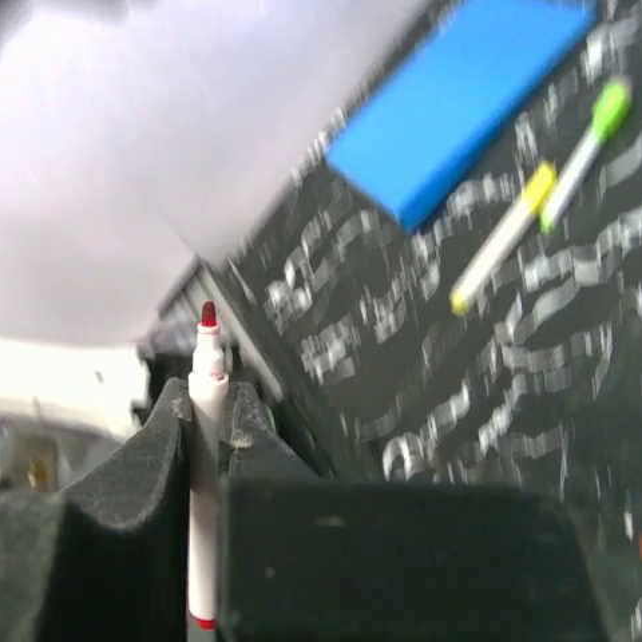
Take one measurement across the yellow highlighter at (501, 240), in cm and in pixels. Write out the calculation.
True span ≈ 13.0 cm
Endpoints: (452, 311), (554, 167)
Apparent span = √((554 − 452)² + (311 − 167)²) = 176 px
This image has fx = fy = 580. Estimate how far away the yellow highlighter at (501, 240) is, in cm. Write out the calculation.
Depth = focal length × true span / apparent span = 580 × 13.0 / 176 = 42.8 cm
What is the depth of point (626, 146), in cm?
40.3
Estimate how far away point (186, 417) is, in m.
0.115
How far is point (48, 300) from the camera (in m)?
0.735
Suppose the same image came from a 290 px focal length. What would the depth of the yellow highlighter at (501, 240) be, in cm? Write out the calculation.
Depth = focal length × true span / apparent span = 290 × 13.0 / 176 = 21.4 cm
